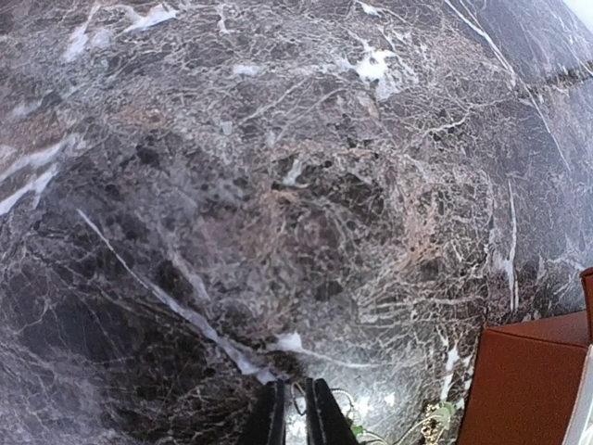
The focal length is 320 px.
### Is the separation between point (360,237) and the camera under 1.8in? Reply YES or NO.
NO

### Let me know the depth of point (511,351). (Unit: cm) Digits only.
10.8

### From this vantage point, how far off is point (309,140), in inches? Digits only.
4.2

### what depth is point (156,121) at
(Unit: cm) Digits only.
9.0

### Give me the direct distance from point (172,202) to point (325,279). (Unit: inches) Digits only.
2.2

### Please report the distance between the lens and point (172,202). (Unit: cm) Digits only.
9.1

